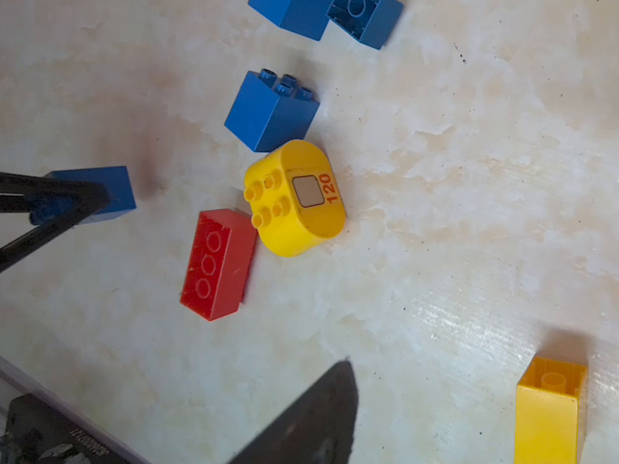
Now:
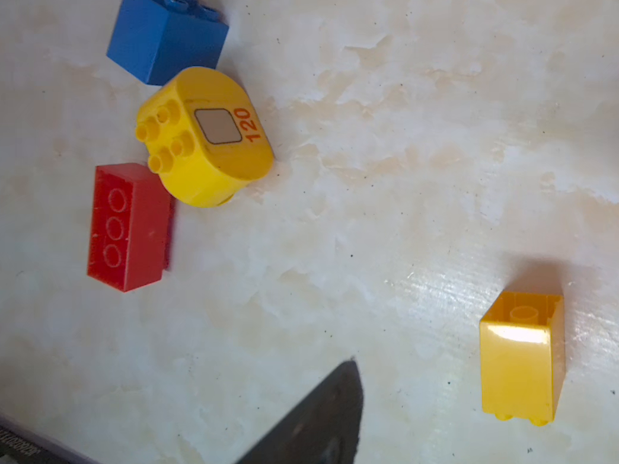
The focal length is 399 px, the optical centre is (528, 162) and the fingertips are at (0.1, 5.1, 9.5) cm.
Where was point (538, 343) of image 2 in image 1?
[566, 408]
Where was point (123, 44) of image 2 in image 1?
[238, 117]
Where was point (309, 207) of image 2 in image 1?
[372, 262]
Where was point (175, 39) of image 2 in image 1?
[281, 117]
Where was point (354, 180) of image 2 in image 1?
[413, 243]
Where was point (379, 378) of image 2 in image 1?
[419, 421]
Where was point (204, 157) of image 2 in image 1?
[297, 219]
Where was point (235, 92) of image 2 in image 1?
[321, 160]
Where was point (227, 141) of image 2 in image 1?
[314, 204]
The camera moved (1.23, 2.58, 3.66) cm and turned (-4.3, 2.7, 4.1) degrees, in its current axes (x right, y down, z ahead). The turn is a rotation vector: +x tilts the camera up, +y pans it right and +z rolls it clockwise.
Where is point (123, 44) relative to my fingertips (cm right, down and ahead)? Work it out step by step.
Same point in image 1: (238, 117)
Lens distortion: small
Corrected for the turn = (238, 117) rotated by (4.3, -2.7, -4.1) degrees = (201, 107)
Disparity in x = 201 − 123 = 78 px
Pixels from centre = 201 − 528 = -327 px
Depth = (focal length × move right − pixels from centre × move ahead) ÷ disparity = (399 × 1.23 − (-327) × 3.66) ÷ 78 = (490.77 − (-1196.82)) ÷ 78 = 1687.59 ÷ 78 = 21.6 cm
Right of the camera ≈ -22.0 cm
Down from the camera ≈ -6.0 cm
Offset = (right, down, depth) − fingertips = (-22.0, -6.0, 21.6) − (0.1, 5.1, 9.5) = (-22.1, -11.1, 12.1) cm
Between the fingers? no
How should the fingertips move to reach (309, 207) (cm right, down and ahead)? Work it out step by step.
Same point in image 1: (372, 262)
Lens distortion: small
Corrected for the turn = (372, 262) rotated by (4.3, -2.7, -4.1) degrees = (359, 244)
Disparity in x = 359 − 309 = 50 px
Pixels from centre = 359 − 528 = -169 px
Depth = (focal length × move right − pixels from centre × move ahead) ÷ disparity = (399 × 1.23 − (-169) × 3.66) ÷ 50 = (490.77 − (-618.54)) ÷ 50 = 1109.31 ÷ 50 = 22.2 cm
Right of the camera = (x − centre x) × depth ÷ focal length = (309 − 528) × 22.2 ÷ 399 = -12.2 cm
Down from the camera = (y − centre y) × depth ÷ focal length = (207 − 162) × 22.2 ÷ 399 = 2.5 cm
Offset = (right, down, depth) − fingertips = (-12.2, 2.5, 22.2) − (0.1, 5.1, 9.5) = (-12.3, -2.6, 12.7) cm
Between the fingers? no
